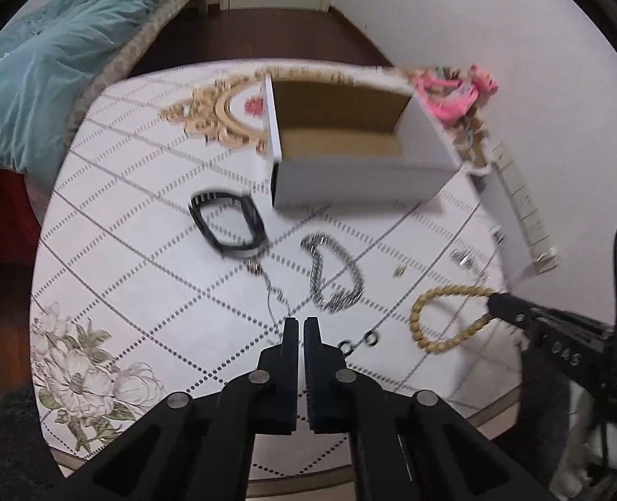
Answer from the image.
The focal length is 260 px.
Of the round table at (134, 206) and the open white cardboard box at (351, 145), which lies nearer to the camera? round table
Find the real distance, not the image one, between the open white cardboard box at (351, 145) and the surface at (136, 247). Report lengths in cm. 26
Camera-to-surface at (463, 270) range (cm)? 26
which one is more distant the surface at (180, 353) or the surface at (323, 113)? surface at (323, 113)
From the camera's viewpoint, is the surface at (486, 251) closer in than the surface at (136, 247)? No.
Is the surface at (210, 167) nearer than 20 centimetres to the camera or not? No.
